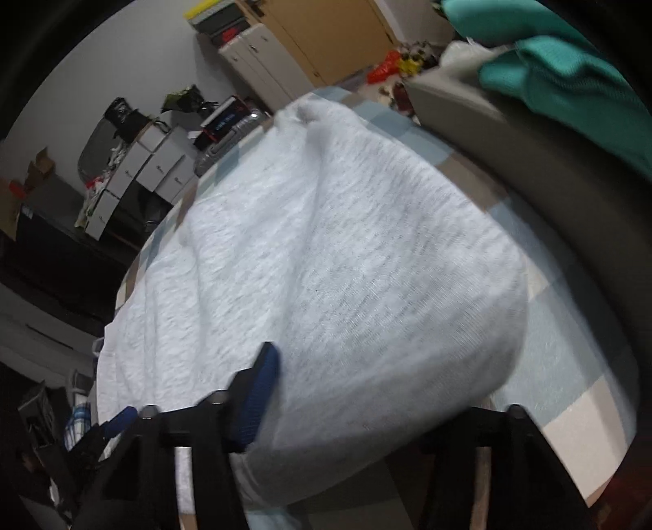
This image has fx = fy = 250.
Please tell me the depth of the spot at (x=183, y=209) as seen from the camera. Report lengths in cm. 40.5
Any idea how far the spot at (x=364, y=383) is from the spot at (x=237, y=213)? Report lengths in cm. 19.7
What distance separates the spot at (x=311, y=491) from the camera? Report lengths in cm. 8.6
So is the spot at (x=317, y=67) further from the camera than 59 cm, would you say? Yes
